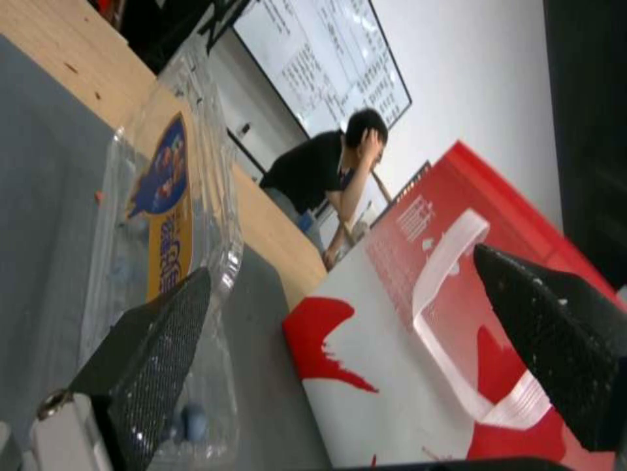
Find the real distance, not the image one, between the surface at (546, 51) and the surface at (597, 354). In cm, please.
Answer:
405.0
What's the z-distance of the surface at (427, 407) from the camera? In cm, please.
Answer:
30.0
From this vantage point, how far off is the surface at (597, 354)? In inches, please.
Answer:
2.7
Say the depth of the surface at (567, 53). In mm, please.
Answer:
2993
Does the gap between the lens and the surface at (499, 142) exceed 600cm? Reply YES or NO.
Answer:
NO
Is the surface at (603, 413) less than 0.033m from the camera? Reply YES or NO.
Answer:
NO
